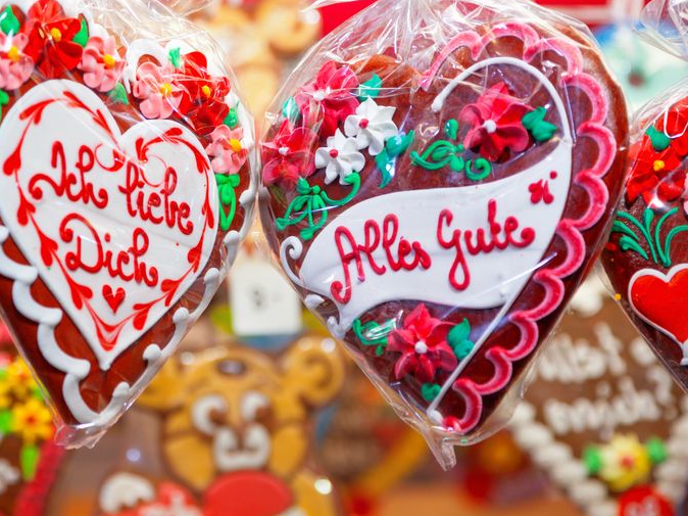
[request] How far back from the lens is pixel 655,226?
[reply] Approx. 61.6cm.
[request] How far back from the lens is pixel 388,335?
[reply] Approx. 60.1cm.
[request] How far back from the lens is the green icing vine at 653,236?
[reply] Approx. 61.6cm.
[request] How far back from the lens is the icing flower at 495,124?
[reply] Approx. 58.9cm.
[request] How far back from the lens is the small heart-shaped cookie at 88,179?
[reply] Approx. 58.0cm.
[request] How far back from the lens is pixel 143,307?
[reply] Approx. 59.4cm.
[request] Would you say pixel 308,102 sits under 30cm away from the camera?
[reply] No.
